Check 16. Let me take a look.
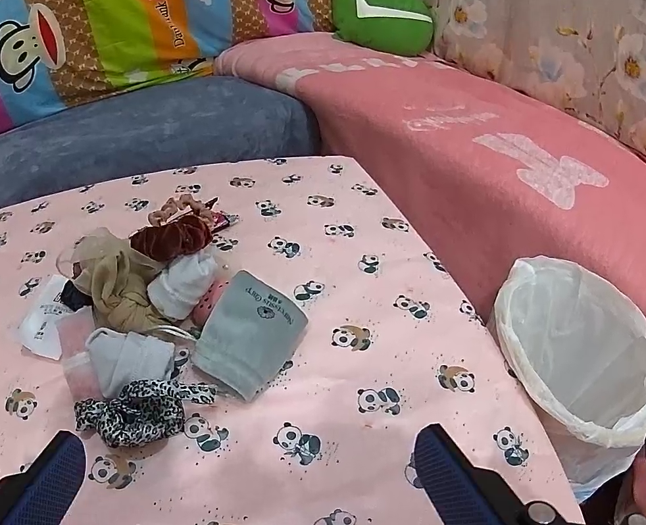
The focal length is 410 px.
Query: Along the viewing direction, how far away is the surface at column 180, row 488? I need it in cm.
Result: around 23.5cm
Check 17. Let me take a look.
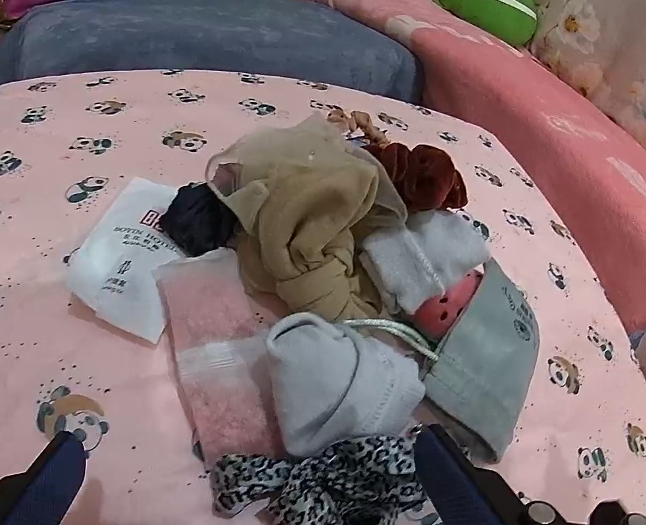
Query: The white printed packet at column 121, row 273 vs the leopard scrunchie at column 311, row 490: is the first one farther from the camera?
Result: yes
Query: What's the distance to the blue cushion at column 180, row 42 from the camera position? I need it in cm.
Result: around 48.8cm
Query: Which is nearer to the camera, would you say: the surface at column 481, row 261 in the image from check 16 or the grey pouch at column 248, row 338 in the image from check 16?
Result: the grey pouch at column 248, row 338 in the image from check 16
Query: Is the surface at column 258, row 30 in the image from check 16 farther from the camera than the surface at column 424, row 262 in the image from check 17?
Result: yes
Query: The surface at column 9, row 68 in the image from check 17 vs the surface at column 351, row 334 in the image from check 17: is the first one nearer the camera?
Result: no
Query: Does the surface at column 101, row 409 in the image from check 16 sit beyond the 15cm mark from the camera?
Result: yes
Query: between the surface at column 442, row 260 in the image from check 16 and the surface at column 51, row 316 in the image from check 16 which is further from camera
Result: the surface at column 442, row 260 in the image from check 16
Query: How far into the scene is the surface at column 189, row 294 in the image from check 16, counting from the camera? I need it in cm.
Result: around 30.6cm
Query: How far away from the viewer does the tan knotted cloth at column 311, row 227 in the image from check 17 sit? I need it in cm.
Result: around 16.6cm
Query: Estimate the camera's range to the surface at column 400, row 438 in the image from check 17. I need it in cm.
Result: around 13.9cm
